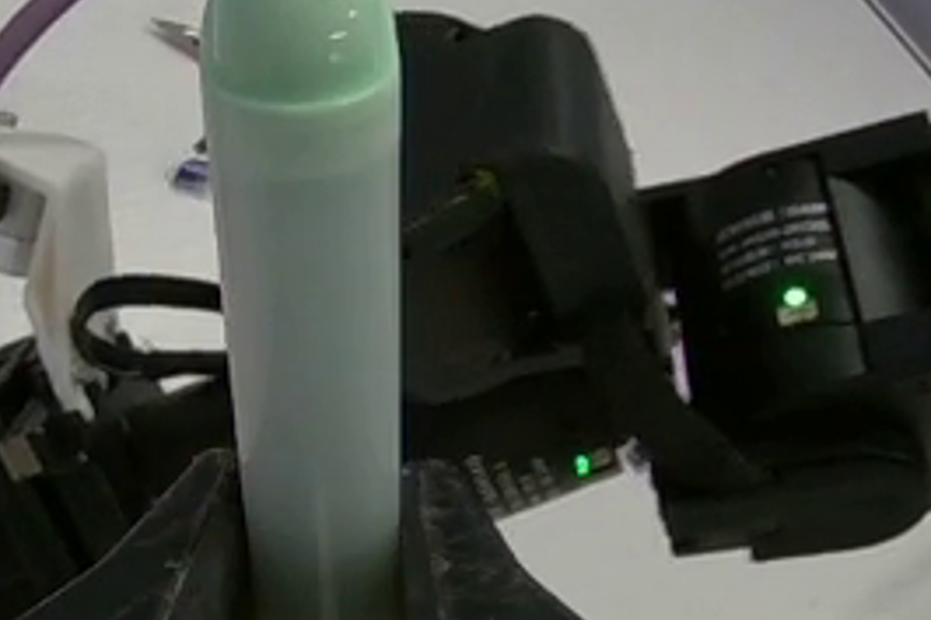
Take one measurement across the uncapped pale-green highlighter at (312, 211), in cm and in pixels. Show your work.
Actual size ~ 1.4 cm
Endpoints: (215, 211), (397, 211)
Apparent size = 397 - 215 = 182 px
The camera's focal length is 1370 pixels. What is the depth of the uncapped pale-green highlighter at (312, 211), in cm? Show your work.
Distance = focal length * actual size / apparent size = 1370 * 1.4 / 182 = 10.5 cm
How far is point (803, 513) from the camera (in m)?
0.277
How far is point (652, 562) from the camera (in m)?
0.521
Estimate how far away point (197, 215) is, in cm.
51.5
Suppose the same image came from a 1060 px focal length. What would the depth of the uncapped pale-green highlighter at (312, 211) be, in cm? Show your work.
Distance = focal length * actual size / apparent size = 1060 * 1.4 / 182 = 8.2 cm
